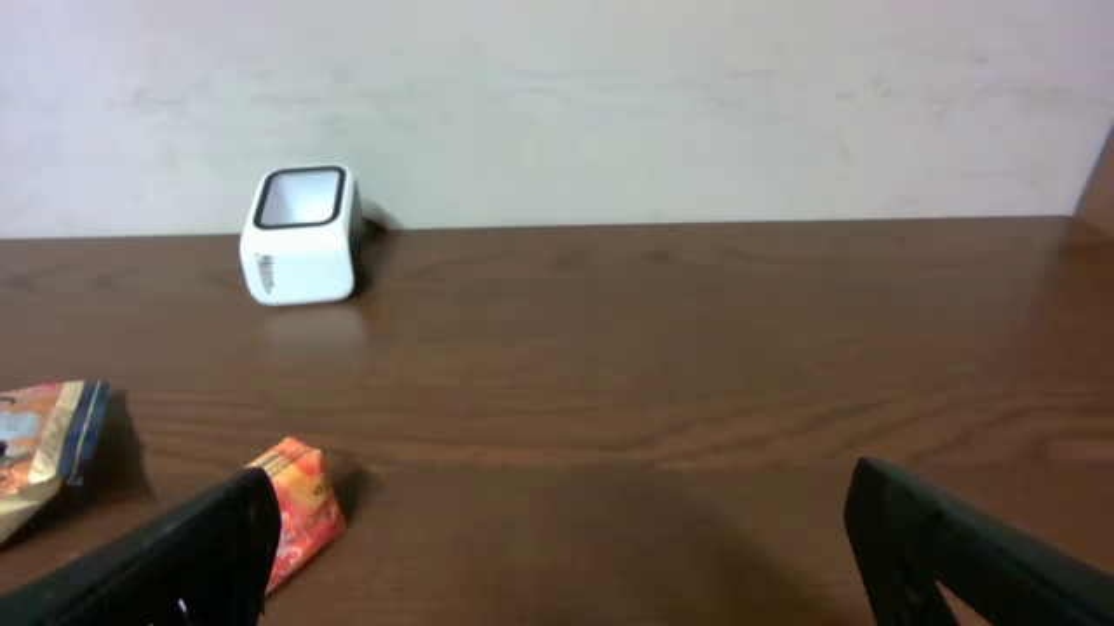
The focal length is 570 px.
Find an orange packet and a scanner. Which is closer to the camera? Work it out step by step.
Orange packet: at (298, 506), depth: about 24.8 cm
Scanner: at (300, 235), depth: about 44.7 cm
Depths: 24.8 < 44.7
Closer to the camera: orange packet
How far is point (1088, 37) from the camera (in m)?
0.493
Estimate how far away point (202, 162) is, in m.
0.561
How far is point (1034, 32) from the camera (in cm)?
49.2
